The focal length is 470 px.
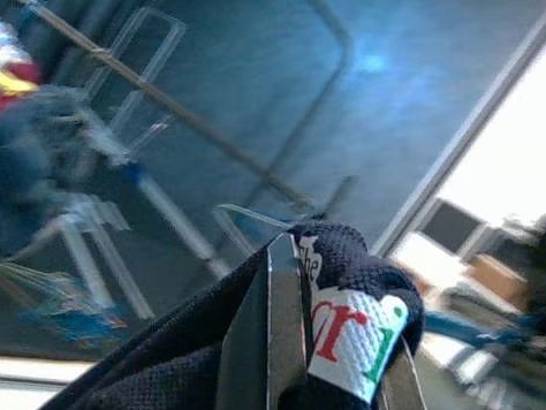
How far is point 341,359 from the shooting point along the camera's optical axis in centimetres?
6.4

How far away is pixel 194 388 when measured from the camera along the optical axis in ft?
0.256

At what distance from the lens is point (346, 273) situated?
0.076 m

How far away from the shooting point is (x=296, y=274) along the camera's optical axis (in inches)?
3.23

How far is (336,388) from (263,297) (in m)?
0.020

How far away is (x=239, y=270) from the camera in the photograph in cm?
10.6

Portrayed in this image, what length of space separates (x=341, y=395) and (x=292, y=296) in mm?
20

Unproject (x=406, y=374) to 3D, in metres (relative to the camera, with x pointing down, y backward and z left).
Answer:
(0.024, -0.067, -0.019)

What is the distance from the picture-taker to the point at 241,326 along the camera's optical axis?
0.244 feet

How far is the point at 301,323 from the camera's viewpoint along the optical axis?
7.2cm

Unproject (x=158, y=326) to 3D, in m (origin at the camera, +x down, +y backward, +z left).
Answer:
(0.029, -0.112, 0.027)

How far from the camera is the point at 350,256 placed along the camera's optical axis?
82 mm

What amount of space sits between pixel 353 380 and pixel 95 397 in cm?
4.7

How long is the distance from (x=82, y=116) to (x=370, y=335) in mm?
847

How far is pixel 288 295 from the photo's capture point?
0.077m

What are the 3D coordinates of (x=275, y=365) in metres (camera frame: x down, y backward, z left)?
(0.022, -0.065, 0.000)
